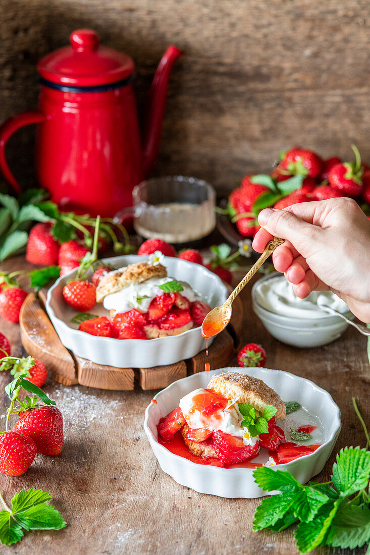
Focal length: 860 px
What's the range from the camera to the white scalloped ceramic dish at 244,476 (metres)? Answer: 0.545 metres
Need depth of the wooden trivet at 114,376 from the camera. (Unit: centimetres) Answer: 64.6 centimetres
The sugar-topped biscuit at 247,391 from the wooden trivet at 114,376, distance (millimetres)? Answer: 120 millimetres
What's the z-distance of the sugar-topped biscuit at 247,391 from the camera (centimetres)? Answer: 57.2 centimetres
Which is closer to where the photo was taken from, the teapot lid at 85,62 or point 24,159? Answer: the teapot lid at 85,62
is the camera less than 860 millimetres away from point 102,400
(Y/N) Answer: Y
